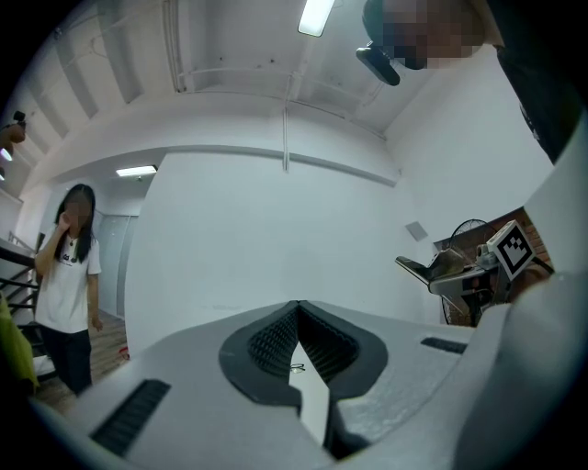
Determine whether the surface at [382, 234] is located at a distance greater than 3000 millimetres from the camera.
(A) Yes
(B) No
B
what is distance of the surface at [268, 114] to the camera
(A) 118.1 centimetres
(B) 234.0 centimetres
A
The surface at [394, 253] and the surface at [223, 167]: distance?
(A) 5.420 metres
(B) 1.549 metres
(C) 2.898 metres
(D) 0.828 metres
B
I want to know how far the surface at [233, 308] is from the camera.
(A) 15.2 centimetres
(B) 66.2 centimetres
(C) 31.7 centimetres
B
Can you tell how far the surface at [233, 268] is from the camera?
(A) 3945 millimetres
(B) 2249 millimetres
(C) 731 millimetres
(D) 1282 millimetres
C
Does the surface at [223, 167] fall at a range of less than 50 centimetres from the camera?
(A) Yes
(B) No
B
